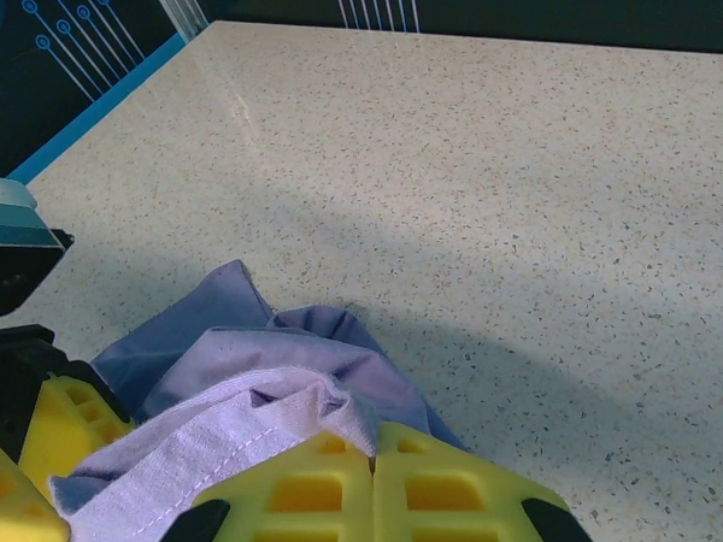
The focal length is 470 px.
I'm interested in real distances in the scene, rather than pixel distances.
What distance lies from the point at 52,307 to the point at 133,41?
487 millimetres

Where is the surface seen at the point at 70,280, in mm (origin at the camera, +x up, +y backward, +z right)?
(-9, -473, -292)

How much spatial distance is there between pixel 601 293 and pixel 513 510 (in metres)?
0.289

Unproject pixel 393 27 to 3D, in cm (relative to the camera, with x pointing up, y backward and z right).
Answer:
(30.3, -58.4, 4.0)

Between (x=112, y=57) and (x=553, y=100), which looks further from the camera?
(x=112, y=57)

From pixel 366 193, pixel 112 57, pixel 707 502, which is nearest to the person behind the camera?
pixel 707 502

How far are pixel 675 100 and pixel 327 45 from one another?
0.405 metres

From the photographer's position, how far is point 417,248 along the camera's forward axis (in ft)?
1.234

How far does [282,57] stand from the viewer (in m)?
0.620

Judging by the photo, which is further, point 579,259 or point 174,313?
point 174,313

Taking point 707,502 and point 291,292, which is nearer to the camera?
point 707,502

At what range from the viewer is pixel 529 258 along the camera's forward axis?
1.125ft

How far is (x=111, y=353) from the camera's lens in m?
0.391

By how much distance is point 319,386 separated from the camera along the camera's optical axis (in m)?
0.096

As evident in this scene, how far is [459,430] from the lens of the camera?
28.7 centimetres

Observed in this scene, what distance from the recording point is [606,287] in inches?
12.37

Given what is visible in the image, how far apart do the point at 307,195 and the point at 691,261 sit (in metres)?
0.311

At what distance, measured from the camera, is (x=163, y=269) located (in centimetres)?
44.4

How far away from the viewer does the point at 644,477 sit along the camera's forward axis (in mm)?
246

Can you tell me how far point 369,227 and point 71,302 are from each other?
11.67 inches

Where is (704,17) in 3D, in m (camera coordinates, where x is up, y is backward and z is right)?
(0.218, -0.399, 0.295)

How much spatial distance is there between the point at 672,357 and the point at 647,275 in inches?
2.34

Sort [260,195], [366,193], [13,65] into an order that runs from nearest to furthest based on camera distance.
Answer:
1. [366,193]
2. [260,195]
3. [13,65]
